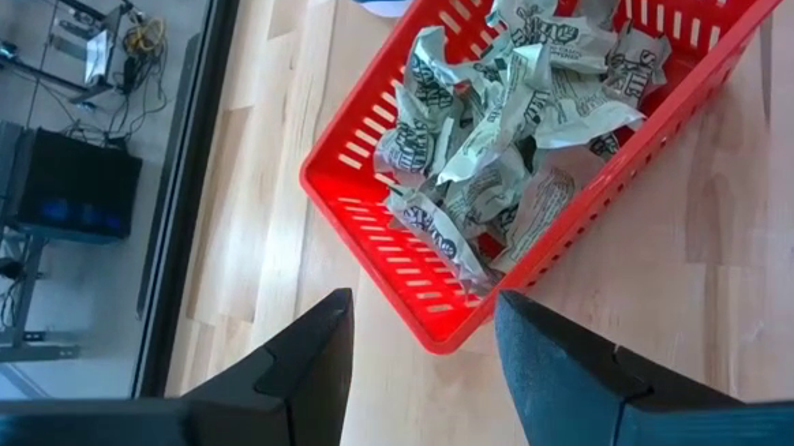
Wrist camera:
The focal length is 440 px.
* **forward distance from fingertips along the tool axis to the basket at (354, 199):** 0.108 m
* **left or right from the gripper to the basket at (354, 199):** Left
